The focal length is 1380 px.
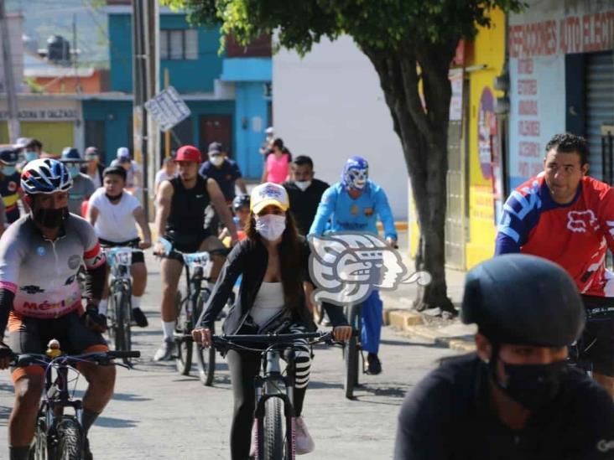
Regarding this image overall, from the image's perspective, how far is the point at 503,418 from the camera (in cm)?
306

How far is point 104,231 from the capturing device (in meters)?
13.1

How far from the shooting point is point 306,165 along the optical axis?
46.0ft

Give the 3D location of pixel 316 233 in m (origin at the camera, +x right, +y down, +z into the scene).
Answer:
(0.08, 0.03, 11.45)

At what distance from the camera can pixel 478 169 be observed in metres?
18.8

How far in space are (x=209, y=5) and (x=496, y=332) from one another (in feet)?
42.2

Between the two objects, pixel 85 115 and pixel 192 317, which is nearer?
pixel 192 317

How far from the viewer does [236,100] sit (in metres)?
61.9

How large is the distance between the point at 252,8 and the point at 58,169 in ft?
24.4

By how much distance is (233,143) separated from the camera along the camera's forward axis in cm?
6238

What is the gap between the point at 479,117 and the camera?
18.6m

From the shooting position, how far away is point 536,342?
290cm

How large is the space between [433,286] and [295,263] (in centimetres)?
809

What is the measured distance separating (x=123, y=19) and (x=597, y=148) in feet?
165

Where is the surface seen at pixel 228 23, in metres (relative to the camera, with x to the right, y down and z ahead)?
(-0.81, -2.13, 14.28)

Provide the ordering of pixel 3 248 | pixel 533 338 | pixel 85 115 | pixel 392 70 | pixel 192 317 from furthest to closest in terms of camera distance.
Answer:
pixel 85 115
pixel 392 70
pixel 192 317
pixel 3 248
pixel 533 338

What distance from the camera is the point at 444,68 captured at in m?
14.7

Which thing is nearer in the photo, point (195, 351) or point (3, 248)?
point (3, 248)

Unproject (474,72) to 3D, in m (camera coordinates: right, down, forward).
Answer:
(2.26, -2.13, 18.67)

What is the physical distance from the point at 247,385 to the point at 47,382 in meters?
0.99

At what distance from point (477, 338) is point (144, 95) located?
2638 cm

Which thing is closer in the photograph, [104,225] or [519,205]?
[519,205]

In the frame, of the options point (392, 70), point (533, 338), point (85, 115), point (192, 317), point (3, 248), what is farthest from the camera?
point (85, 115)
